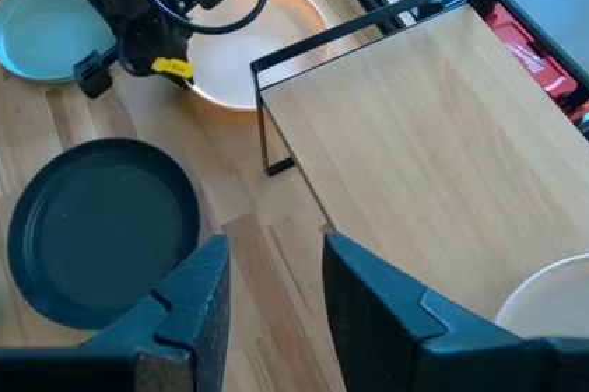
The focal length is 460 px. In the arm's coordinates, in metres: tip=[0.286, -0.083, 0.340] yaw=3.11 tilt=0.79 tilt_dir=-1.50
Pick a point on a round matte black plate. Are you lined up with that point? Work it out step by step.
Round matte black plate: pixel (104, 226)
Where the gripper would land, going straight down: (284, 350)
Error right in the picture ≈ -0.187 m
Error up in the picture ≈ 0.122 m
Picture right, in the arm's axes = (cos(yaw), sin(yaw)) = (cos(3.11), sin(3.11)) = (-1.000, 0.032)
Picture up, in the arm's axes = (-sin(yaw), cos(yaw)) = (-0.032, -1.000)
Move = error right · picture right + error up · picture up = -0.187 · (-1.000, 0.032) + 0.122 · (-0.032, -1.000) = (0.183, -0.128) m
Goal = tip + move = (0.286, -0.083) + (0.183, -0.128) = (0.469, -0.211) m
Distance to move = √(0.183² + (-0.128)²) = 0.223 m
Lined up (within 0.02 m)? 0.223 ≥ 0.02, so no
